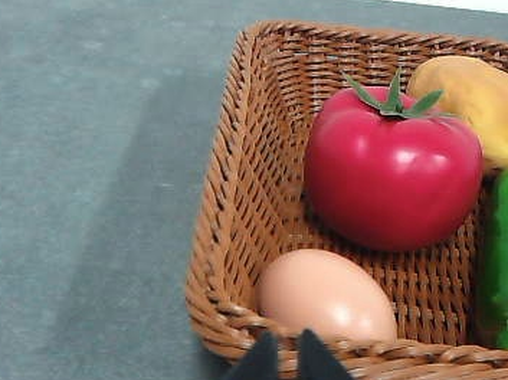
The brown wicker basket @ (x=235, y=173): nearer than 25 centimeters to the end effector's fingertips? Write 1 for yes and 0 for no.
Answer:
1
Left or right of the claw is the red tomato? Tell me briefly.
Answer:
Right!
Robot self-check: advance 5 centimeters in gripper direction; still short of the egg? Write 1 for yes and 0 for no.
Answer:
1
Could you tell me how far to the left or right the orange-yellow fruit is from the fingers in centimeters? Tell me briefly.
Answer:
It's 10.3 centimeters right.
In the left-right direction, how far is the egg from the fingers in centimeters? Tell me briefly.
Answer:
About 1.3 centimeters right, I think.
